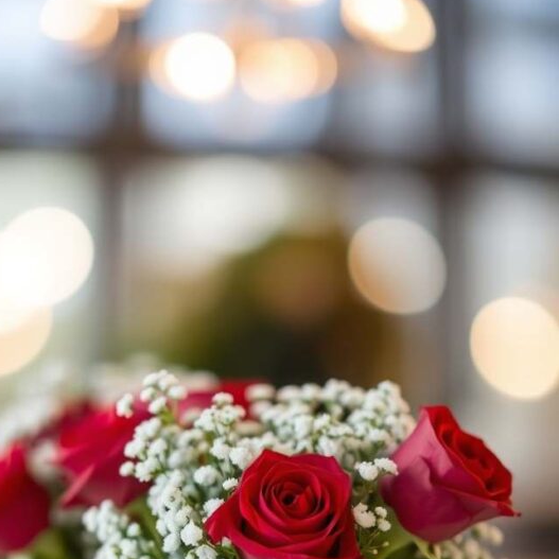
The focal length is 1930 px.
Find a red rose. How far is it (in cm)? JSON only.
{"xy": [290, 519], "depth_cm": 78.8}
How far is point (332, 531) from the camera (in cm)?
79.4
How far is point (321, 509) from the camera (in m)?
0.795
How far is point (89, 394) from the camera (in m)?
1.128
